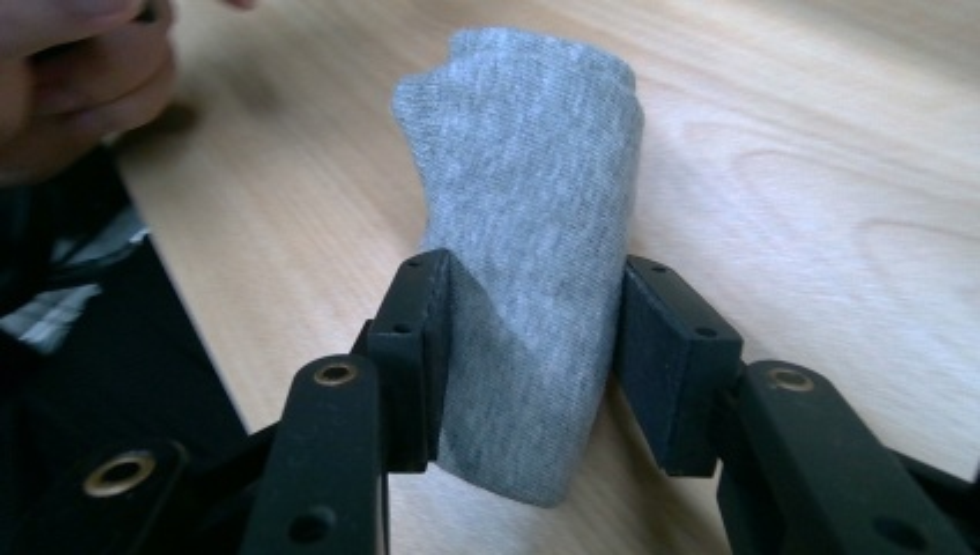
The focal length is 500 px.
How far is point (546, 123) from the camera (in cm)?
8.3
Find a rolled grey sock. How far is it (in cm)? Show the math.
Position in the image: (525, 232)
Edges: (477, 484), (527, 34)
Size in the image = sqrt((527 - 477)^2 + (484 - 34)^2) = 453 px
Actual size: about 7.6 cm
Distance from the camera = focal length * actual size / size in the image = 500 * 7.6 / 453 = 8.4 cm
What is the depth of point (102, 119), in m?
0.165
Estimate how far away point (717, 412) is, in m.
0.068
